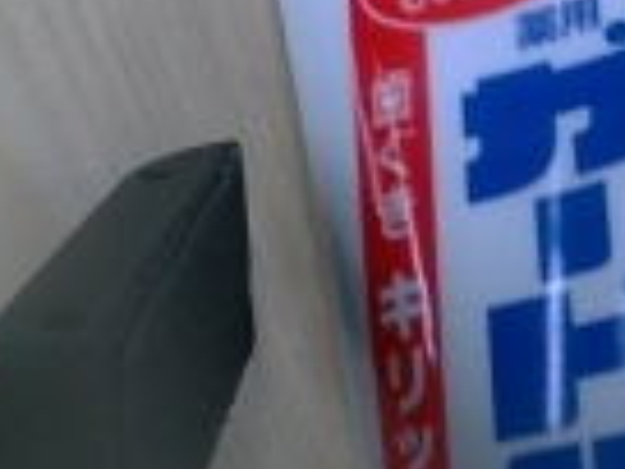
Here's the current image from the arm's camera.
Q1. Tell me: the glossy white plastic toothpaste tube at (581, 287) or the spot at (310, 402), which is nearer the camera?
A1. Looks like the glossy white plastic toothpaste tube at (581, 287).

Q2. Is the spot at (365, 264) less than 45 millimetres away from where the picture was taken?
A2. No

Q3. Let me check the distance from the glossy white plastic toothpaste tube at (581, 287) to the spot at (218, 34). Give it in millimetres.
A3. approx 56 millimetres

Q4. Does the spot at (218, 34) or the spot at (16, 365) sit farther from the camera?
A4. Farther: the spot at (218, 34)

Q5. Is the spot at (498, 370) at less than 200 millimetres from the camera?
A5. Yes

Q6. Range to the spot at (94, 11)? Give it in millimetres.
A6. Looks like 121 millimetres.

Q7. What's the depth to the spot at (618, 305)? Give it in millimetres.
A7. I'd say 86 millimetres.

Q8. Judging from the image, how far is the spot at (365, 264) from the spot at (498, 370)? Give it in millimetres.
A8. Straight line: 16 millimetres.

